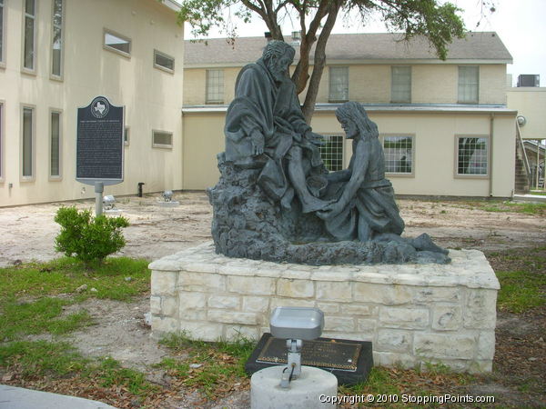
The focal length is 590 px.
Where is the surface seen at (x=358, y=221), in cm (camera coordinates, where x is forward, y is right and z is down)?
(585, 85, 17)

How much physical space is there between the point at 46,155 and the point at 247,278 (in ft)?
44.8

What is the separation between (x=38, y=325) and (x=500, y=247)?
825 cm

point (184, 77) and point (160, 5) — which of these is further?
point (184, 77)

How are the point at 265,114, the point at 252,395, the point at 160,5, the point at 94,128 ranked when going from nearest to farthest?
the point at 252,395 → the point at 265,114 → the point at 94,128 → the point at 160,5

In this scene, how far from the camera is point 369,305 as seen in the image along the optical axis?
4.77 m

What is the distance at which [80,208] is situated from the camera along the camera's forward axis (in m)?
16.3

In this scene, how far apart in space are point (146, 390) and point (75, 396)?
47 centimetres

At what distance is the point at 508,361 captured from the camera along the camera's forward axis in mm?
4879

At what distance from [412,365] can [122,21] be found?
18644 mm

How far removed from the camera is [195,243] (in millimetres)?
10641

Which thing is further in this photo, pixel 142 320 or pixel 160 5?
pixel 160 5

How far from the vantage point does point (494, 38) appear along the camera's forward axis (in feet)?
87.1

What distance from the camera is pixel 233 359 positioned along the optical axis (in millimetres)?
4793

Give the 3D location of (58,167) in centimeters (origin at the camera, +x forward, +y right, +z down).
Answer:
(1761, -639, -110)

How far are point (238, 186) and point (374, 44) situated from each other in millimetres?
22939

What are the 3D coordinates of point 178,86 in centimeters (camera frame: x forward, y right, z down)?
(2489, -397, -496)

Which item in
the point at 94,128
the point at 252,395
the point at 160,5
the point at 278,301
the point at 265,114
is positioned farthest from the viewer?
the point at 160,5

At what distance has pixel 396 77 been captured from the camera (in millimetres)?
25500

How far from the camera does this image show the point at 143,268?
838cm

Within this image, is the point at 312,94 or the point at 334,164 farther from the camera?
the point at 334,164

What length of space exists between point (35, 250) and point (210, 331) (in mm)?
5716

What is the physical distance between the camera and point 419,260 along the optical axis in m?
5.41
